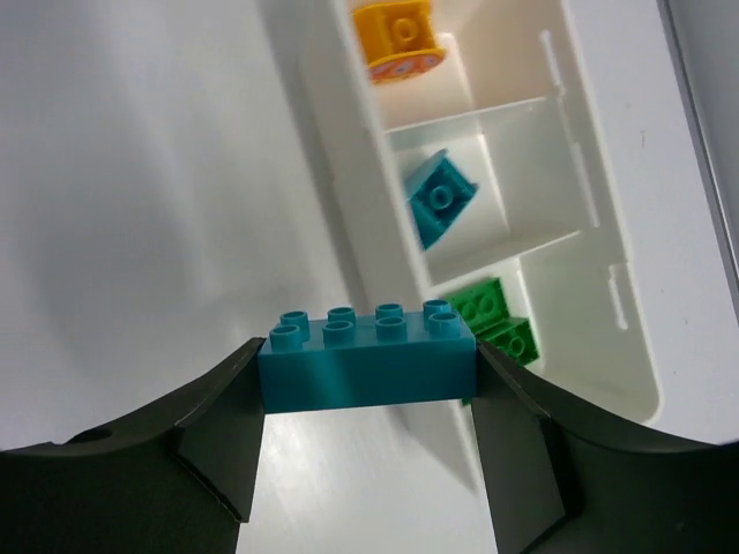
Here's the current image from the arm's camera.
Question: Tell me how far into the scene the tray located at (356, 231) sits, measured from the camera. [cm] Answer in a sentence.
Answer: The image puts the tray located at (356, 231) at a depth of 27.5 centimetres.

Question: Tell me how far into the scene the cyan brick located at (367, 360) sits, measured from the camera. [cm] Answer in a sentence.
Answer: The image puts the cyan brick located at (367, 360) at a depth of 12.5 centimetres.

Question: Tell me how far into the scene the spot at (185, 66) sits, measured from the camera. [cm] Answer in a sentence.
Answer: The image puts the spot at (185, 66) at a depth of 25.9 centimetres.

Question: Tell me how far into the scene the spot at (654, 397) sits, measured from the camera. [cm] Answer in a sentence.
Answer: The image puts the spot at (654, 397) at a depth of 27.9 centimetres.

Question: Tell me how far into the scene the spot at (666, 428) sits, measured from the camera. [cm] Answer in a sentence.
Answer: The image puts the spot at (666, 428) at a depth of 41.4 centimetres.

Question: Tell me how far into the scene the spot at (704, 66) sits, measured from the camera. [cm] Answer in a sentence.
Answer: The image puts the spot at (704, 66) at a depth of 45.5 centimetres.

